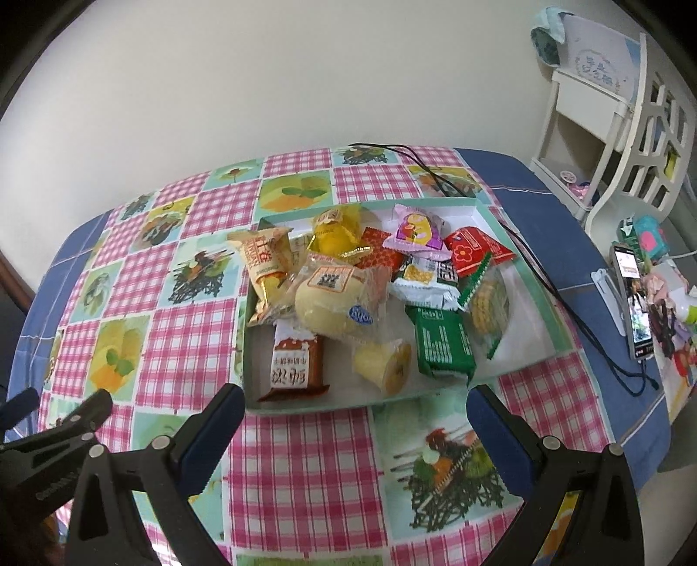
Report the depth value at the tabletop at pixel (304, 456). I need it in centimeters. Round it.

18 cm

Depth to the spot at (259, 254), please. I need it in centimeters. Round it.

22 cm

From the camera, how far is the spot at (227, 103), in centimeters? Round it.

35 cm

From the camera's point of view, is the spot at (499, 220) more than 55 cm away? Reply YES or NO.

NO

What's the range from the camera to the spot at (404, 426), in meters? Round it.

0.19 m

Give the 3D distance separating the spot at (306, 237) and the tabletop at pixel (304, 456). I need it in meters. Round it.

0.21 m

